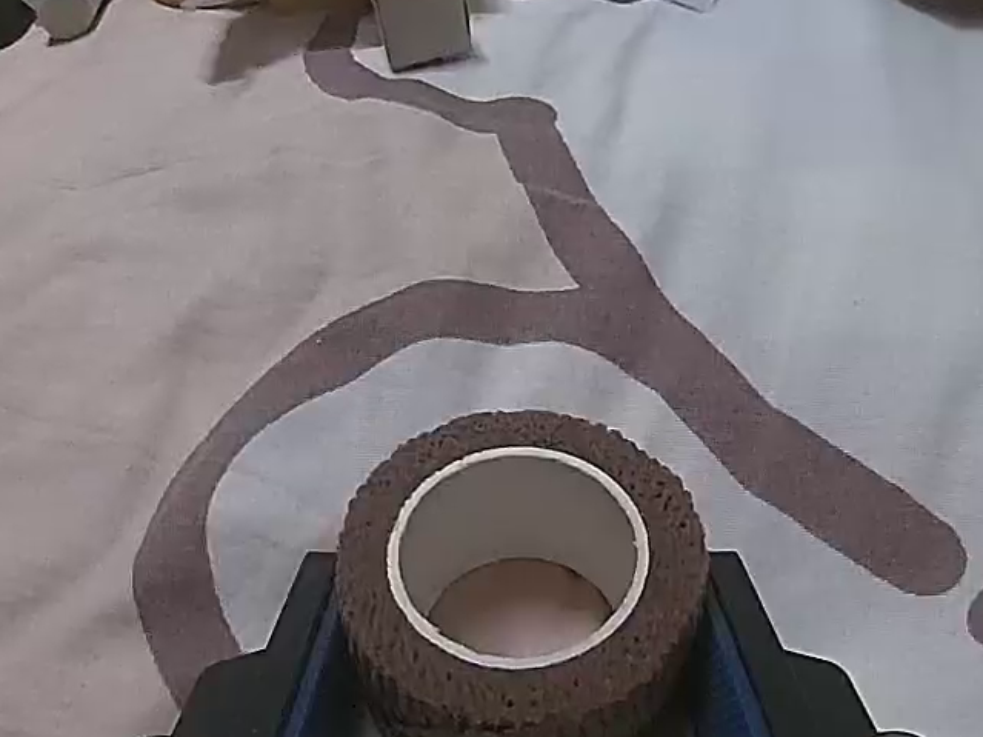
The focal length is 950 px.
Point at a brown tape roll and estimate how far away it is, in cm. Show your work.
Pixel: (468, 493)
Edge pixels: (339, 566), (696, 629)
Span in the image = √((696 − 339)² + (629 − 566)²) = 363 px
Actual span ≈ 3.9 cm
Depth = focal length × actual span ÷ span in the image = 950 × 3.9 ÷ 363 = 10.2 cm
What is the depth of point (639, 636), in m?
0.092
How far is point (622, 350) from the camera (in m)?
0.139
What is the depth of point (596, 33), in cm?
20.6
